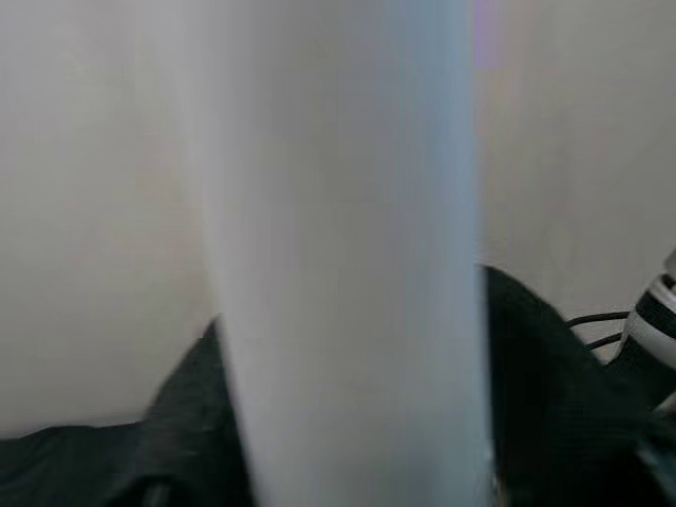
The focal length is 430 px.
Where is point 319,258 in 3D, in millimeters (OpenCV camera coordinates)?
(-3, 0, 65)

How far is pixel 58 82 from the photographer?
35.8 centimetres

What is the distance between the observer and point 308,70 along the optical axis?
0.193 feet

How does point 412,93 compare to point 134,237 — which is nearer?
point 412,93

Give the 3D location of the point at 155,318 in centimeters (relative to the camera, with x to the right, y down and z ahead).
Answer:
(-20.3, 7.0, 47.9)

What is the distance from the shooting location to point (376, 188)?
6.3 centimetres

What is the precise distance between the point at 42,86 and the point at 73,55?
1.50 inches

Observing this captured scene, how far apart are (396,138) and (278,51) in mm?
20

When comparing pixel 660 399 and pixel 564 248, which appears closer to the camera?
pixel 660 399

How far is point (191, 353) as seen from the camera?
0.07 m

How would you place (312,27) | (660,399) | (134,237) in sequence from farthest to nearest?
(134,237), (660,399), (312,27)

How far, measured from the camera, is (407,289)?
6.6cm

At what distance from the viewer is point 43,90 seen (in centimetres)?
35.8

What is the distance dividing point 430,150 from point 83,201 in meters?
0.43

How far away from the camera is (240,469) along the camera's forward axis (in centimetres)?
6.6

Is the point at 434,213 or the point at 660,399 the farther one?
the point at 660,399

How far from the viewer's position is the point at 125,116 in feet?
1.24

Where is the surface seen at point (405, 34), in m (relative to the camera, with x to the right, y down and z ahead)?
(0.009, -0.029, 0.056)

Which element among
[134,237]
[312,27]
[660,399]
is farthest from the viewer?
[134,237]

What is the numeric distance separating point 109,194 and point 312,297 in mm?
409

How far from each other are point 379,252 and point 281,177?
1.8 cm

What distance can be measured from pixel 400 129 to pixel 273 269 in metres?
0.03

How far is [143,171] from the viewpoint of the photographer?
40.2 centimetres
